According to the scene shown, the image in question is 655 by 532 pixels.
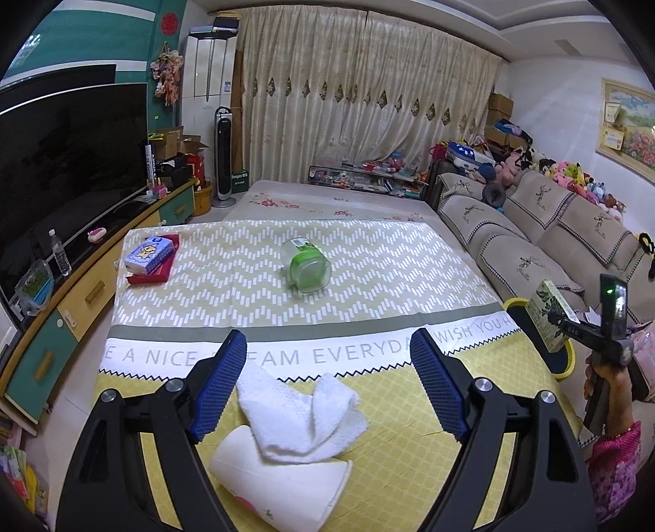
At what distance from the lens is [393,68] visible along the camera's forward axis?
6.528 feet

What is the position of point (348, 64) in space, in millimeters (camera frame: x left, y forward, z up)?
(-256, 2003, 2185)

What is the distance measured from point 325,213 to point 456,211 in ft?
3.486

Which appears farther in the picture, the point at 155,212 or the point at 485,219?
the point at 485,219

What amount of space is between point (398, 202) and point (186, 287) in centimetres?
228.5

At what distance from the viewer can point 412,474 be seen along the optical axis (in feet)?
0.517

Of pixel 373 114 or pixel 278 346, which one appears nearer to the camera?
pixel 278 346

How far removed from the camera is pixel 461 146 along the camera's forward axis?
1.956 metres

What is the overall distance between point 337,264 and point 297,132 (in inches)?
101.64

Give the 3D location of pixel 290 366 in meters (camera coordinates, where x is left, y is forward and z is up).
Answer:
(0.035, 0.245, -0.099)

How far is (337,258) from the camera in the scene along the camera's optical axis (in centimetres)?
41.8

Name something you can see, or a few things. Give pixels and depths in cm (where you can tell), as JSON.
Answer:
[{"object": "green lid", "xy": [307, 266], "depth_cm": 31.8}, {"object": "bin", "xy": [566, 360]}, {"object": "TV cabinet", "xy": [82, 295]}, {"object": "sleeve", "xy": [614, 470]}, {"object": "tipped white paper cup", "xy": [283, 487]}, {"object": "crumpled white tissue", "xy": [303, 413], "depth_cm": 19.0}]

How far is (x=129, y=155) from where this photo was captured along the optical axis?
1216mm

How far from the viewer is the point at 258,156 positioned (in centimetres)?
258.7

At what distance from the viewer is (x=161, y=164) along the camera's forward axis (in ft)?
4.852

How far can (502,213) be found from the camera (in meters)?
1.835

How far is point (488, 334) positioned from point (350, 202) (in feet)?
6.401

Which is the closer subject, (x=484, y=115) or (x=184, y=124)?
(x=184, y=124)
